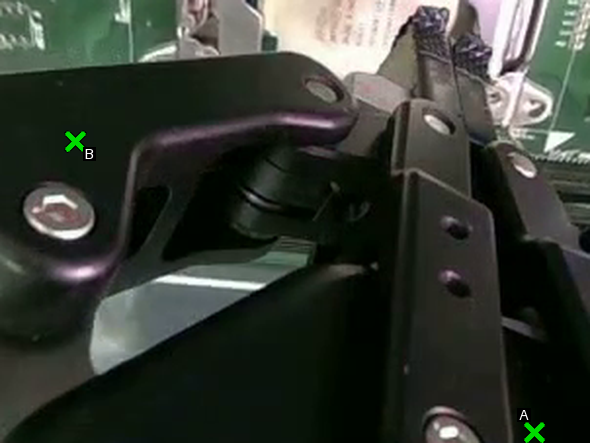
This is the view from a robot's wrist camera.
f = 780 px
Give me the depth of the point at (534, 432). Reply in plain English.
The point at (534, 432) lies at roughly 79mm from the camera.
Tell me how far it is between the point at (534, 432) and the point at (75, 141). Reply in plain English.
The segment joining the point at (534, 432) and the point at (75, 141) has a length of 55mm.
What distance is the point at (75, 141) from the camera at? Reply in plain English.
From the lens, the point at (75, 141) is about 82mm away.
